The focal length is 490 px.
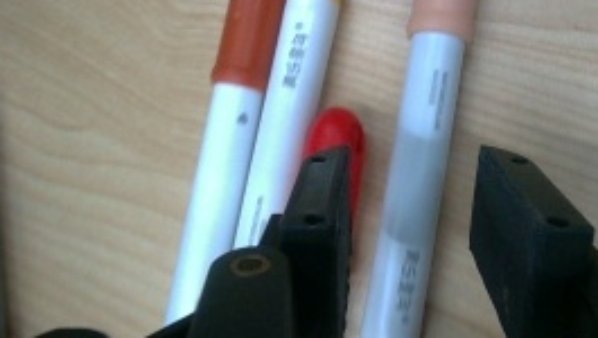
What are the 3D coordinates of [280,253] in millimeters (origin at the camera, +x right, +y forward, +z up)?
(-2, 75, -13)

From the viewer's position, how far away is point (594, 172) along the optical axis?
0.12 metres

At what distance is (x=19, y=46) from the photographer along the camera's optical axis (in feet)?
0.62

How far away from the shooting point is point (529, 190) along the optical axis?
0.08 metres

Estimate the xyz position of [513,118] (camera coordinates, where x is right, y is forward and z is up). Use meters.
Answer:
(0.058, 0.126, 0.014)

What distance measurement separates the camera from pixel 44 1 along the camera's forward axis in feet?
0.61

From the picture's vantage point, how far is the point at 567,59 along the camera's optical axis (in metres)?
0.12

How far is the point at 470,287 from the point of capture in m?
0.13

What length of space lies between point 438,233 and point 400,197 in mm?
19

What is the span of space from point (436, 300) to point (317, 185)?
0.06 meters

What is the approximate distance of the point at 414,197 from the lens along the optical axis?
121 millimetres

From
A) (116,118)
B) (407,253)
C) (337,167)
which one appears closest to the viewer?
(337,167)

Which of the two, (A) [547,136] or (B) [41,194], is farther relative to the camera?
(B) [41,194]

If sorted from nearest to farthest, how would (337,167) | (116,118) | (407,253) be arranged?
1. (337,167)
2. (407,253)
3. (116,118)

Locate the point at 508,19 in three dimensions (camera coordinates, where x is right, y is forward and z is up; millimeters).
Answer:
(58, 129, 42)

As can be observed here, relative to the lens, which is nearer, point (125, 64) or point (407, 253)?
point (407, 253)

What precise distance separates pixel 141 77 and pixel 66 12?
0.134ft

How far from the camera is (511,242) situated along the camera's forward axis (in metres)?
0.08

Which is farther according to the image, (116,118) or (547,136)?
(116,118)

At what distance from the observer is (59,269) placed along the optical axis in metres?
0.17

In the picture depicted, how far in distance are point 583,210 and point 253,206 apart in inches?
3.41

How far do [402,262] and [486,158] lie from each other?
4.0 cm
